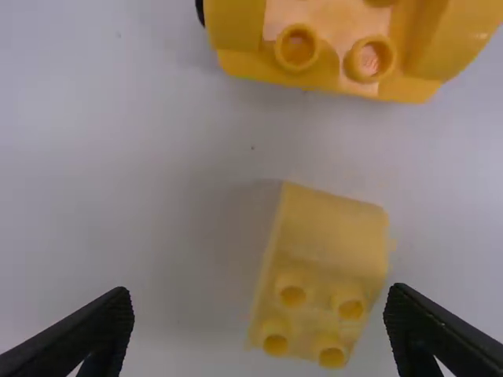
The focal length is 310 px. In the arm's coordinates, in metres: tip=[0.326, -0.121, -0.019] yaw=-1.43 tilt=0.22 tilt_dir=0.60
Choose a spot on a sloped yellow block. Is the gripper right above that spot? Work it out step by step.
Sloped yellow block: at (322, 260)
Where the gripper would land: (259, 302)
Offset right in the picture: about 0.017 m
Offset up in the picture: about 0.020 m
Picture right, in the arm's axes = (cos(yaw), sin(yaw)) = (cos(-1.43), sin(-1.43)) = (0.140, -0.990)
Picture up, in the arm's axes = (-sin(yaw), cos(yaw)) = (0.990, 0.140)
Move = offset right * picture right + offset up * picture up = 0.017 * (0.140, -0.990) + 0.020 * (0.990, 0.140) = (0.022, -0.014) m
Target = tip + move = (0.326, -0.121) + (0.022, -0.014) = (0.348, -0.135) m
Length of the move = sqrt(0.022^2 + (-0.014)^2) = 0.026 m
Lined up (within 0.02 m)? 0.026 >= 0.02, so no
